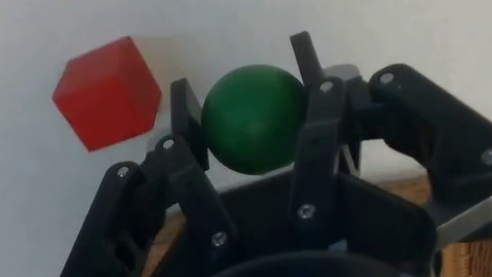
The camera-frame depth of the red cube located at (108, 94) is 15.3 in.
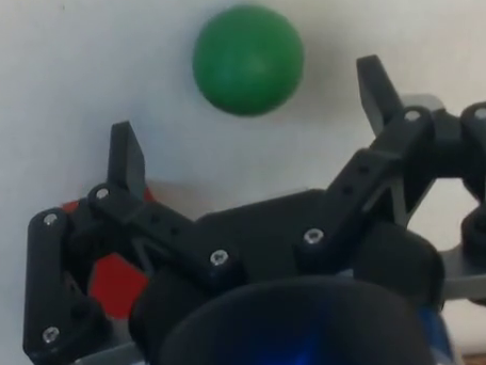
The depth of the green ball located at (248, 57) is 9.4 in.
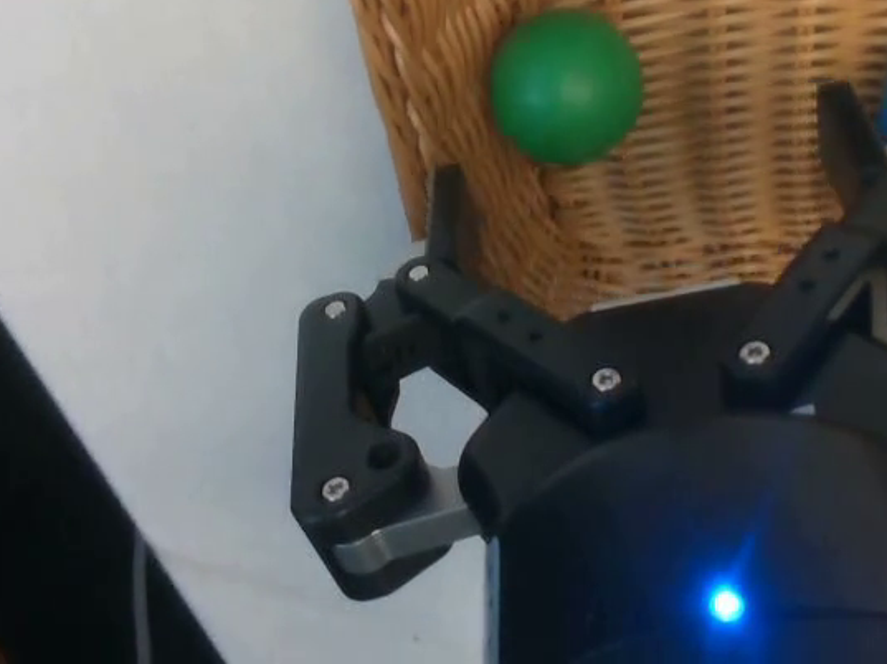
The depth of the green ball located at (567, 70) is 10.9 in.
